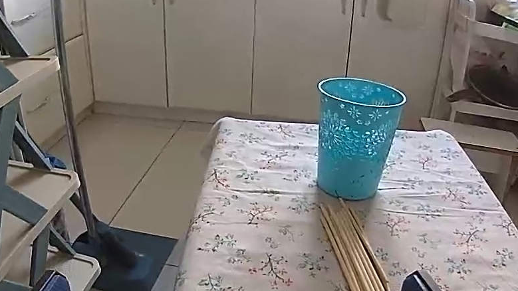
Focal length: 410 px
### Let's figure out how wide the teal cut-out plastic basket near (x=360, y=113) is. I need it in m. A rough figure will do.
roughly 0.11 m

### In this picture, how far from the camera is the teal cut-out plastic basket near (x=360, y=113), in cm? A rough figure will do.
roughly 54 cm

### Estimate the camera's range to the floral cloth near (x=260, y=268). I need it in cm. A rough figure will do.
roughly 49 cm

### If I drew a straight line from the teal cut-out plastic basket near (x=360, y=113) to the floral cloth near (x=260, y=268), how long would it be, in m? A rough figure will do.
roughly 0.25 m

